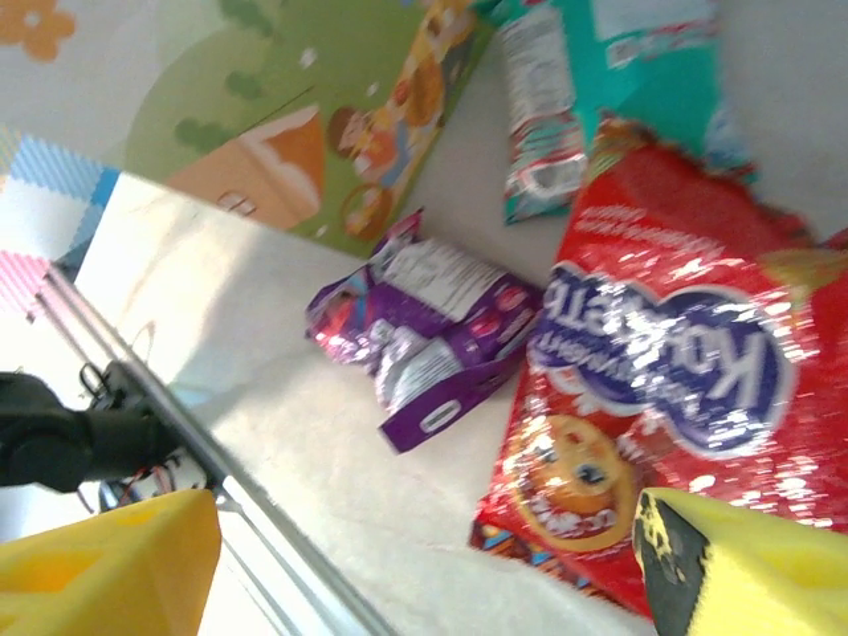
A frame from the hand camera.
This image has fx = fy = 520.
<question>To bring the purple packet @ (x=437, y=323) toward the teal packet @ (x=587, y=60), should the gripper drag it rightward in the image?</question>
<answer>Yes.</answer>
<question>Starting from the centre of the picture, which direction leads toward the teal packet @ (x=587, y=60), left or right?</question>
<answer>Right.</answer>
<question>Which is safer from a crop that removes the bottom part of the photo, the teal packet @ (x=587, y=60) or the purple packet @ (x=437, y=323)?</question>
<answer>The teal packet.</answer>
